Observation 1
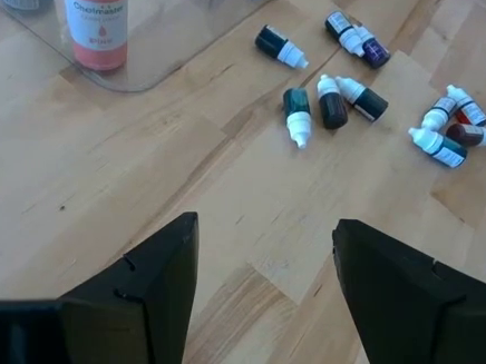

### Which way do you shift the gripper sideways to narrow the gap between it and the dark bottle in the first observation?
Right

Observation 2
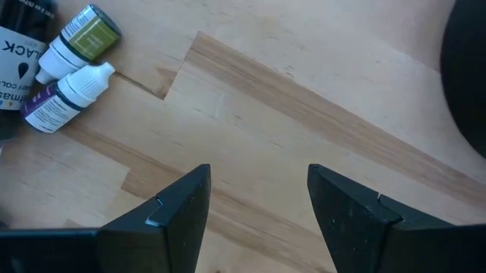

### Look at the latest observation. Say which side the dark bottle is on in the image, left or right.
Left

